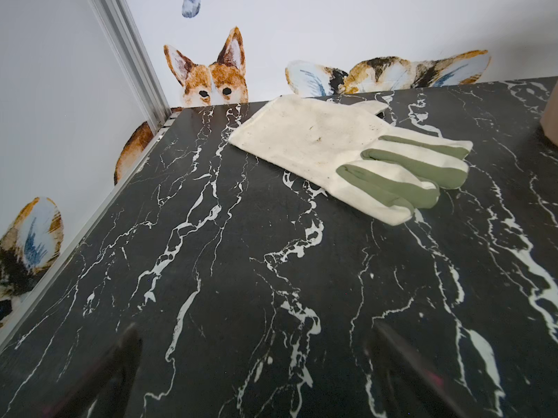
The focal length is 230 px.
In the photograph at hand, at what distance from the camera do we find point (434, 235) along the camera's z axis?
0.205 meters

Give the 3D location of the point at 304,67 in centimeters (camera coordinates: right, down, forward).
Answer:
(4.1, -22.3, 39.6)

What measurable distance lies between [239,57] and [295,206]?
298 millimetres

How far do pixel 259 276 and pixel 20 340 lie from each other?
0.673 feet

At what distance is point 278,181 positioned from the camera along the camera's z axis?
0.885 feet

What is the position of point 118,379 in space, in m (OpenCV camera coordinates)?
(-0.057, 0.057, 0.079)

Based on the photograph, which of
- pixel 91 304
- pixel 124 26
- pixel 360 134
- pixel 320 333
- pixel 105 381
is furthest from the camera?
pixel 124 26

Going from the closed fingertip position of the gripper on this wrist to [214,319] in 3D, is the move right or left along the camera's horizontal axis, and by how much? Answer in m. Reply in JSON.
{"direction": "left", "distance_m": 0.041}

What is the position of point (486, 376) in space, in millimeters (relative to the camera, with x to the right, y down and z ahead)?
(116, 88, 144)

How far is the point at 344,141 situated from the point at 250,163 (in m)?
0.119

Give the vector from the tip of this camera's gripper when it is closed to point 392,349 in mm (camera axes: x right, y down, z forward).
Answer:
(47, -4, -12)

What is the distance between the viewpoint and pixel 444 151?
0.832 ft

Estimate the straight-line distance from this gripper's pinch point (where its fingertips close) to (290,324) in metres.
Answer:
0.081

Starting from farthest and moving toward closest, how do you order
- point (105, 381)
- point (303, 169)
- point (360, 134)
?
point (360, 134) → point (303, 169) → point (105, 381)

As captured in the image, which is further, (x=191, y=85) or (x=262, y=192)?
(x=191, y=85)

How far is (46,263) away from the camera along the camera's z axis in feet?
0.896

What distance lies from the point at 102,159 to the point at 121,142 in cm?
5.0

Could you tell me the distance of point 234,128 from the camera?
363mm

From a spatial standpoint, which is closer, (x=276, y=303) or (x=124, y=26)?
(x=276, y=303)

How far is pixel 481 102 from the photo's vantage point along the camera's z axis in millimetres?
325

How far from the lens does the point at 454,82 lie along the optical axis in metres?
0.387

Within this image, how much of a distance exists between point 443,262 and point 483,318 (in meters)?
0.039

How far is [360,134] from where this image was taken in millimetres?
292

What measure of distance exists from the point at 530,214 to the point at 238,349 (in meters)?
0.253

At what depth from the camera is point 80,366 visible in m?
0.161

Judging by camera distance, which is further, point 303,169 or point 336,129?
point 336,129

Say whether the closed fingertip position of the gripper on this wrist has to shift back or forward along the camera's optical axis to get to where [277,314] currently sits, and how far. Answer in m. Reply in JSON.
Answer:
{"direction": "forward", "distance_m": 0.079}
